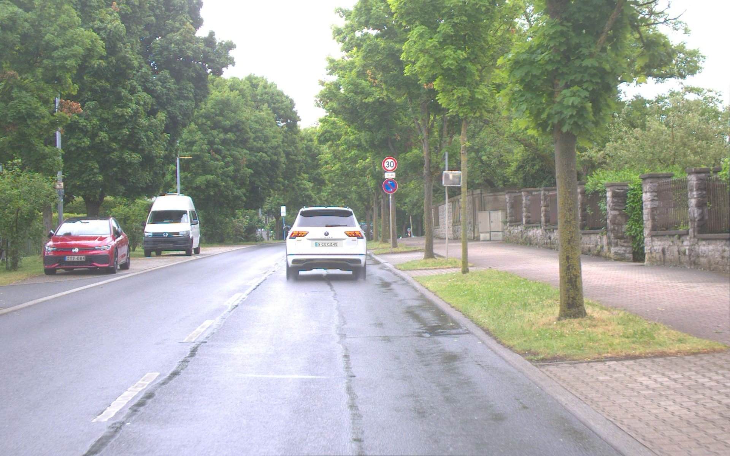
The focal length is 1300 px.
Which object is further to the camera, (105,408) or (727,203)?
(727,203)

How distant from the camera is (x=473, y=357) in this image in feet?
42.9

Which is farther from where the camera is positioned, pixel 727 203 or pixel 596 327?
pixel 727 203

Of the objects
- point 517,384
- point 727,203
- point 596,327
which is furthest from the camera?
point 727,203

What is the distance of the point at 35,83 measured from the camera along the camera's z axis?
30.9 metres

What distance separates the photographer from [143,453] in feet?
25.8

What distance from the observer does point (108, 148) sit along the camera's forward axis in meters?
44.5

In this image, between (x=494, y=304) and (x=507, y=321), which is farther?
(x=494, y=304)

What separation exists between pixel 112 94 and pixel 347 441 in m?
45.2

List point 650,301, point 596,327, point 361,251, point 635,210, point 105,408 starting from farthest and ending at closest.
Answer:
point 635,210
point 361,251
point 650,301
point 596,327
point 105,408

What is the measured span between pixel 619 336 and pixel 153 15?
117 feet

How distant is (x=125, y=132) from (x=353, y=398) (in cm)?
3496

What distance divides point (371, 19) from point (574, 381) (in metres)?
24.2

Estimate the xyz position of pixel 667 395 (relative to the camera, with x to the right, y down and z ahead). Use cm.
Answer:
(228, 128, 976)

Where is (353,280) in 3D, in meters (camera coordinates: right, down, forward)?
(-0.20, 1.16, 26.74)

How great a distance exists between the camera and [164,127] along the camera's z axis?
45.1 metres

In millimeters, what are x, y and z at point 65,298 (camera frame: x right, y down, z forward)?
(-4815, 1210, 21118)

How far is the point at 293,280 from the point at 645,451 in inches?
752

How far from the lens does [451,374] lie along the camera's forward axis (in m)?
11.5

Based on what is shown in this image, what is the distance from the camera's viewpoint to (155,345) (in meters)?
14.2

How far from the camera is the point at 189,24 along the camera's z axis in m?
53.3

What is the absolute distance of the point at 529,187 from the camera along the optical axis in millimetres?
51913

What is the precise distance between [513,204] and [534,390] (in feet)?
170
